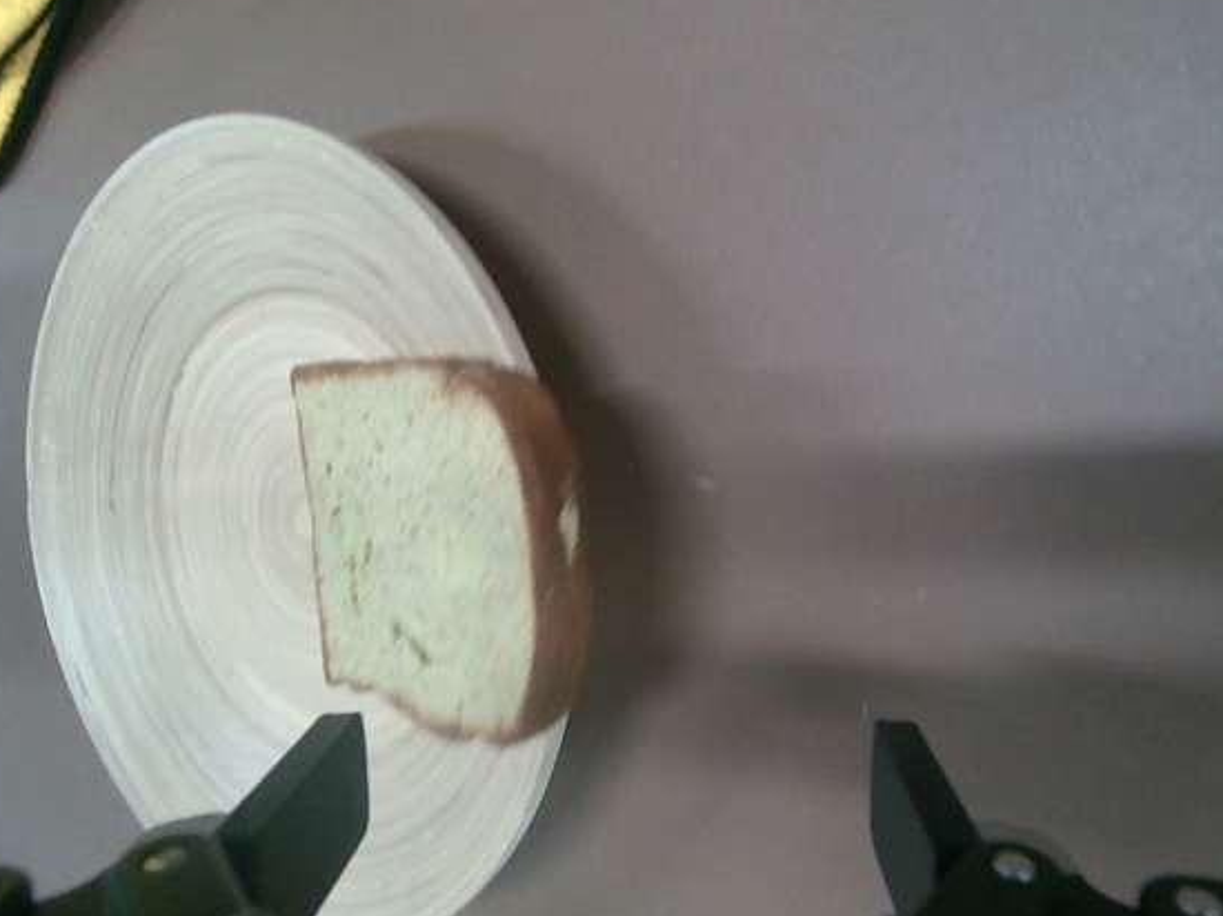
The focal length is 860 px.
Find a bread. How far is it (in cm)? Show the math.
Location: (432, 548)
Endpoints: (428, 359), (471, 739)
Span in pixels = √((471 - 428)² + (739 - 359)²) = 382 px
Real span ≈ 10.9 cm
Distance = focal length · real span / span in pixels = 860 · 10.9 / 382 = 24.5 cm
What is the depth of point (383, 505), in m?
0.27
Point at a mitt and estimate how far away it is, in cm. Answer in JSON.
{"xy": [14, 7], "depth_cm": 37.8}
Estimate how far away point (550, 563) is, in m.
0.22
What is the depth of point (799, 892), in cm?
25.7
